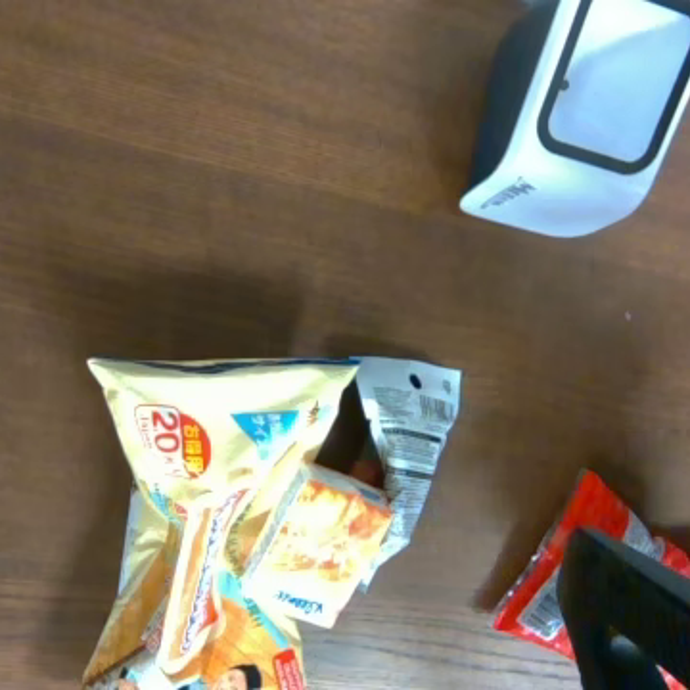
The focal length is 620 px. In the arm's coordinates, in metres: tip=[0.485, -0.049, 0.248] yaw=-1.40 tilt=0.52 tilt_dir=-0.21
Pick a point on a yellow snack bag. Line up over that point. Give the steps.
Yellow snack bag: pixel (319, 547)
Going straight down, the gripper lands at: (170, 432)
Gap right in the picture ≈ 0.076 m
Gap up in the picture ≈ -0.061 m
Picture right, in the arm's axes = (cos(yaw), sin(yaw)) = (cos(-1.40), sin(-1.40)) = (0.170, -0.985)
Picture up, in the arm's axes = (-sin(yaw), cos(yaw)) = (0.985, 0.170)
Move = gap right * picture right + gap up * picture up = 0.076 * (0.170, -0.985) + (-0.061) * (0.985, 0.170) = (-0.047, -0.085) m
Target = tip + move = (0.485, -0.049) + (-0.047, -0.085) = (0.438, -0.134) m
Distance to move = sqrt((-0.047)^2 + (-0.085)^2) = 0.097 m
Lined up before the move (within 0.02 m)? 0.097 >= 0.02, so no
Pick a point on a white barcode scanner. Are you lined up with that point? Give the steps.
White barcode scanner: pixel (598, 58)
Going straight down, the gripper lands at: (170, 432)
Gap right in the picture ≈ 0.211 m
Gap up in the picture ≈ 0.186 m
Picture right, in the arm's axes = (cos(yaw), sin(yaw)) = (cos(-1.40), sin(-1.40)) = (0.170, -0.985)
Picture up, in the arm's axes = (-sin(yaw), cos(yaw)) = (0.985, 0.170)
Move = gap right * picture right + gap up * picture up = 0.211 * (0.170, -0.985) + 0.186 * (0.985, 0.170) = (0.219, -0.176) m
Target = tip + move = (0.485, -0.049) + (0.219, -0.176) = (0.704, -0.225) m
Distance to move = sqrt(0.219^2 + (-0.176)^2) = 0.281 m
Lined up (within 0.02 m)? 0.281 >= 0.02, so no
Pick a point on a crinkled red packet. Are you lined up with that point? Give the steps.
Crinkled red packet: pixel (528, 612)
Going straight down, the gripper lands at: (170, 432)
Gap right in the picture ≈ 0.227 m
Gap up in the picture ≈ -0.123 m
Picture right, in the arm's axes = (cos(yaw), sin(yaw)) = (cos(-1.40), sin(-1.40)) = (0.170, -0.985)
Picture up, in the arm's axes = (-sin(yaw), cos(yaw)) = (0.985, 0.170)
Move = gap right * picture right + gap up * picture up = 0.227 * (0.170, -0.985) + (-0.123) * (0.985, 0.170) = (-0.083, -0.245) m
Target = tip + move = (0.485, -0.049) + (-0.083, -0.245) = (0.402, -0.294) m
Distance to move = sqrt((-0.083)^2 + (-0.245)^2) = 0.259 m
Lined up (within 0.02 m)? 0.259 >= 0.02, so no
